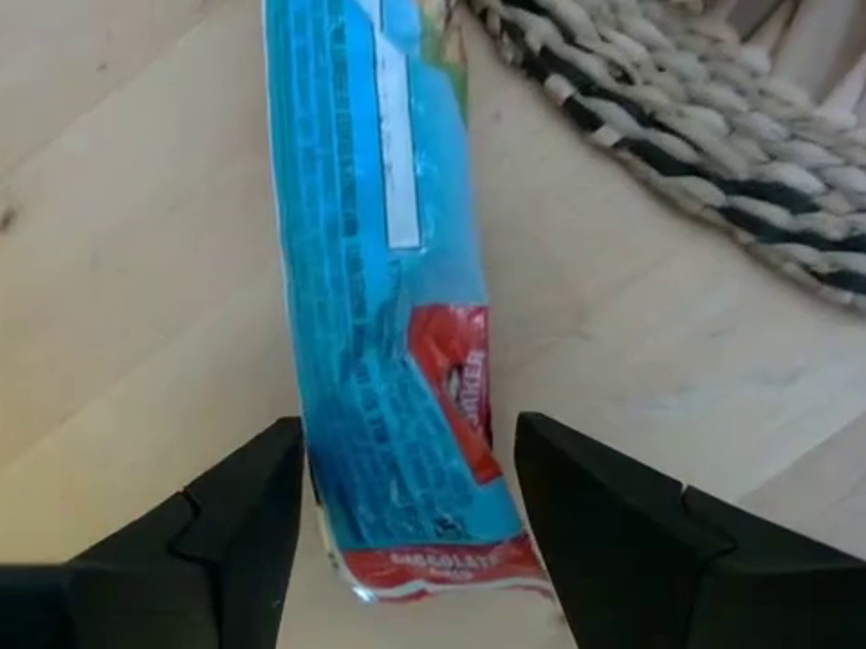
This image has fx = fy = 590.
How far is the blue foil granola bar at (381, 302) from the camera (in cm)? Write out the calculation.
True size ~ 3.4 cm
Edges: (288, 318), (483, 285)
Size in the image = sqrt((483 - 288)**2 + (318 - 285)**2) = 198 px
Depth = focal length * true size / size in the image = 590 * 3.4 / 198 = 10.1 cm
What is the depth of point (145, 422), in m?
0.124
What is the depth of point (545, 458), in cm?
9.3
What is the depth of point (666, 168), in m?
0.117
